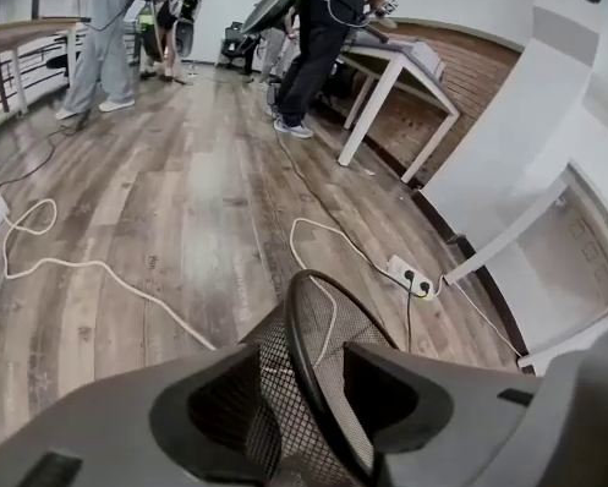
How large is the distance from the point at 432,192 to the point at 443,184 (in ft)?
0.325

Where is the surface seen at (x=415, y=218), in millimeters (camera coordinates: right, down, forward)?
(715, -165, 1083)

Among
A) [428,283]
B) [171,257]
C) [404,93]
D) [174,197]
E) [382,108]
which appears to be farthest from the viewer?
[382,108]

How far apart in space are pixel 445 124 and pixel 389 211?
37.94 inches

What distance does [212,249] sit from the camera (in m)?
0.458

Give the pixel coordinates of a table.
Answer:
(400, 66)

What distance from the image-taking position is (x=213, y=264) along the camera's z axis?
43.1 centimetres

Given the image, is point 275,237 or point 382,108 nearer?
point 275,237

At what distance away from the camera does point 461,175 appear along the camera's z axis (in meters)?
0.949

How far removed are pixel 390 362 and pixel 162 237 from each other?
548mm

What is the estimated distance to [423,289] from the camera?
616 mm

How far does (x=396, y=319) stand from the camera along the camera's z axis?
0.526 m

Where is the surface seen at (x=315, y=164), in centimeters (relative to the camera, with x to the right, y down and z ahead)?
(6.4, -45.4, 101.4)

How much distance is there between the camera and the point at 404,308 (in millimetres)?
568

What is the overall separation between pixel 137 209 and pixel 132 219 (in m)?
0.041

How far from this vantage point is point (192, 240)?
1.478ft

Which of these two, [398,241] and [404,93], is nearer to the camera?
[398,241]

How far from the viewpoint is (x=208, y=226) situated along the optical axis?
1.629 ft
